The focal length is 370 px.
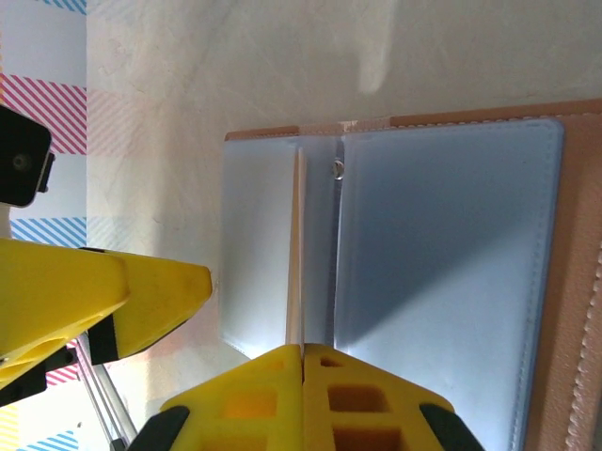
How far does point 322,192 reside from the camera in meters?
0.132

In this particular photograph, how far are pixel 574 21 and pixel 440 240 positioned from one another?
2.26 inches

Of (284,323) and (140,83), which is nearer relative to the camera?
(284,323)

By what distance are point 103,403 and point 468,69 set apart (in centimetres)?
48.7

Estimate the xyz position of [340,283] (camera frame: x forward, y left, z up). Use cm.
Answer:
(13.0, -1.5, -2.0)

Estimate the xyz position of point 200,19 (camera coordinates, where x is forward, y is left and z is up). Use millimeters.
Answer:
(208, 55, 118)

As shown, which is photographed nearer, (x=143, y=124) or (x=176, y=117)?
(x=176, y=117)

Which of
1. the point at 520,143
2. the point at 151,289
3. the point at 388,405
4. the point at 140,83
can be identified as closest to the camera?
the point at 388,405

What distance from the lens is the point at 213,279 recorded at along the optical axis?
0.212 meters

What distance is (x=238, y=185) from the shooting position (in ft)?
0.550

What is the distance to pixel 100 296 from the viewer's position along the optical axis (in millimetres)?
111

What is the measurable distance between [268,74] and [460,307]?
12.5 centimetres

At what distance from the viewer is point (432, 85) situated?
0.107m

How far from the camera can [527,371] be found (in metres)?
0.085

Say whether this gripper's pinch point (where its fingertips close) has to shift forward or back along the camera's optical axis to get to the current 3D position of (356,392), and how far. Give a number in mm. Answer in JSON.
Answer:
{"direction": "back", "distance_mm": 22}

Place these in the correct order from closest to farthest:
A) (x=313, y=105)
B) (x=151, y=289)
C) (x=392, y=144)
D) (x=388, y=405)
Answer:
1. (x=388, y=405)
2. (x=392, y=144)
3. (x=313, y=105)
4. (x=151, y=289)

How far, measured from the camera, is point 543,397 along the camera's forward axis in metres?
0.085

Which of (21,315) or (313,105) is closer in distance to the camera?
(21,315)

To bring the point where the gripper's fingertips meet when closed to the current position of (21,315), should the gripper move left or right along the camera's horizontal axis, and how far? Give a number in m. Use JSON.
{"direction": "left", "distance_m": 0.075}

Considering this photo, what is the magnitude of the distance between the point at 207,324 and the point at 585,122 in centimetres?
20.0

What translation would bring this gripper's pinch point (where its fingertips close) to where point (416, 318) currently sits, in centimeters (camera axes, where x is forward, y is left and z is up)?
(1.4, -3.3, 0.9)

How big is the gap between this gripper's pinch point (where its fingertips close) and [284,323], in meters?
0.052

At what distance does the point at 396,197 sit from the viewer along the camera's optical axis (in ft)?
0.369

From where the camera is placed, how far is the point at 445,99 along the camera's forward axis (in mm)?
104

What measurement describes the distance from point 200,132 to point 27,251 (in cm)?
13.0

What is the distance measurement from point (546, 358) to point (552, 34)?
7.5 cm

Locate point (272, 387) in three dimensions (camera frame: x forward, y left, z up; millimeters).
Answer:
(70, 5, -31)
